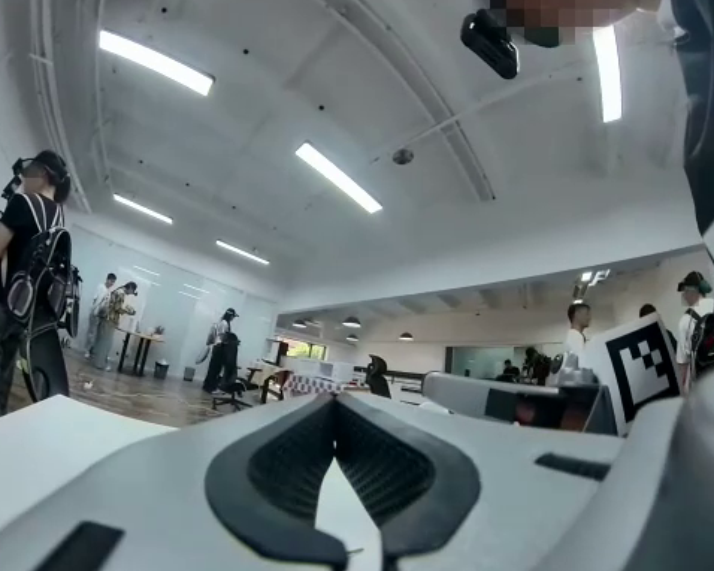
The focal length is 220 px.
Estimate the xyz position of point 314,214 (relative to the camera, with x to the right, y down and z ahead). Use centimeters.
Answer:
(-84.6, -144.3, 439.2)

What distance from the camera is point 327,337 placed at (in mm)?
6139

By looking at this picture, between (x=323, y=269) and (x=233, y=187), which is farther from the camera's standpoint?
(x=323, y=269)

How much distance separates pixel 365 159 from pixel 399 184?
0.683 meters

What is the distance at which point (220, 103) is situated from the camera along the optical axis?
2.149 meters

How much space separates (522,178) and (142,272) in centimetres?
709.4

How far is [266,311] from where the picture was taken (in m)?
5.779

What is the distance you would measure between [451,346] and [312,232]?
179.51 inches

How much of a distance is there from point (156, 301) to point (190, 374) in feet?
5.841

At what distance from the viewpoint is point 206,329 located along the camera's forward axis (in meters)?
4.544

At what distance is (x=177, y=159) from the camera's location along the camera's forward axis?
2961 millimetres

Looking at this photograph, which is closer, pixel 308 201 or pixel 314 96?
pixel 314 96

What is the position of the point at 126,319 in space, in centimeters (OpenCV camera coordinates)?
(-454.2, 67.4, 314.8)

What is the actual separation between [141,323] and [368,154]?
5380 millimetres

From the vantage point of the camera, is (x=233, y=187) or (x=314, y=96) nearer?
(x=314, y=96)

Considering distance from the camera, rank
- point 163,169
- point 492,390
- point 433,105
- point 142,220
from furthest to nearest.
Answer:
point 142,220
point 163,169
point 433,105
point 492,390

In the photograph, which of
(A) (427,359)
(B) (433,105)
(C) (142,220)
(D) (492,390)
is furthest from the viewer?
(A) (427,359)

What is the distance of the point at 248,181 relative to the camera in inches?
140.55

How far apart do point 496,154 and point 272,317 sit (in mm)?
5913

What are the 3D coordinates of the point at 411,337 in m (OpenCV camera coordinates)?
(1.485, 1.391, 6.002)

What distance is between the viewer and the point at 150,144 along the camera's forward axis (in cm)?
255.0

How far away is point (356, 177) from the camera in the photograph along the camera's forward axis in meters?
3.320

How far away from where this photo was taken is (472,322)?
19.510 ft
